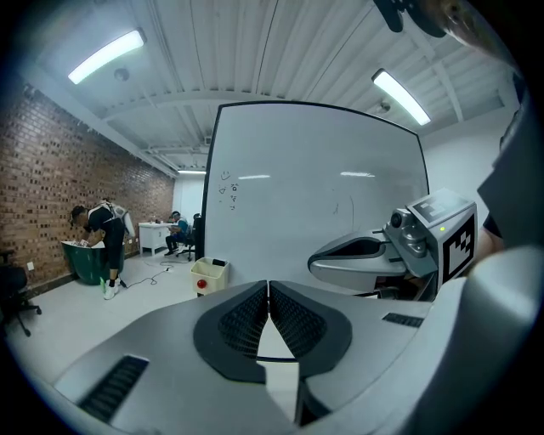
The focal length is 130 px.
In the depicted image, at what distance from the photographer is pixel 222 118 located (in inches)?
20.16

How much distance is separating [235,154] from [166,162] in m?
4.359

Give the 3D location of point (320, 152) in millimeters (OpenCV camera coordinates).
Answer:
(211, -260, 481)

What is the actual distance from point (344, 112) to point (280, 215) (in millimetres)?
607

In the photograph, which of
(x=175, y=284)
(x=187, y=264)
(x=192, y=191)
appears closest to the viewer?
(x=175, y=284)

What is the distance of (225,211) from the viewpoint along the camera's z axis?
0.498 meters

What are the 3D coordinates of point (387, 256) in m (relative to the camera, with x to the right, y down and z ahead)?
(0.123, 0.043, 0.103)

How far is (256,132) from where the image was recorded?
500 mm

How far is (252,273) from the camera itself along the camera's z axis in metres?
0.485

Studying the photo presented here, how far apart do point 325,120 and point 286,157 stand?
27.9cm

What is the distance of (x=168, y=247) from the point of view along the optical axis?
9.087 feet

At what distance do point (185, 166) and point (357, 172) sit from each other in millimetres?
4921

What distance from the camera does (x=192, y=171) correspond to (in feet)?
12.568

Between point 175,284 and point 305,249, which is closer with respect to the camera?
point 305,249

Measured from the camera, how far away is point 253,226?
49.0 centimetres

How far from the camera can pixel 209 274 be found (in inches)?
17.28

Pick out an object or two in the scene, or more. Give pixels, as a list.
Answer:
- yellowish box (209, 273)

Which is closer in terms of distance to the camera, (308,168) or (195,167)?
(308,168)
